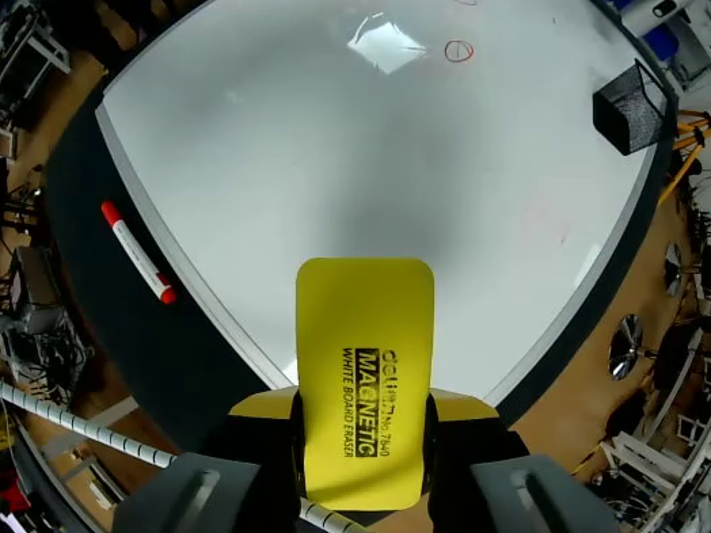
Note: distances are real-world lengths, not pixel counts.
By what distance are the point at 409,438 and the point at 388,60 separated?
0.294 m

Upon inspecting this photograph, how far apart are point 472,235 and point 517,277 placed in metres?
0.057

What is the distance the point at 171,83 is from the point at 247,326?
0.279 meters

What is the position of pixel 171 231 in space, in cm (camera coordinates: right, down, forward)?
(-16.5, -3.2, 21.7)

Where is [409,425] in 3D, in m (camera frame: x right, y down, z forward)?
(0.018, 0.054, 0.085)

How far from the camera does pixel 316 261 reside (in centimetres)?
9.3

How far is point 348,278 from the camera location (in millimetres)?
92

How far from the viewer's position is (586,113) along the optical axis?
0.225 m

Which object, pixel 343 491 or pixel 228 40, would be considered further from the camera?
pixel 228 40

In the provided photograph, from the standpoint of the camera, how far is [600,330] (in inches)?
9.02

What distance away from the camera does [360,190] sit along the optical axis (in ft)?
0.720

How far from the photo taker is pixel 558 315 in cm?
22.0

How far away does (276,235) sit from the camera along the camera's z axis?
0.715 ft

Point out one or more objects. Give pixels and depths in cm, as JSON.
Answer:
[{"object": "eraser", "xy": [365, 391], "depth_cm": 8.7}]

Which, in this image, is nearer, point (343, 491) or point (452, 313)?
point (343, 491)

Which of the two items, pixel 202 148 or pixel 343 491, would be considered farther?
pixel 202 148

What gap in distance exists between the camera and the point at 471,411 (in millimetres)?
78

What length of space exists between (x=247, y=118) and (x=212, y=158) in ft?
0.155
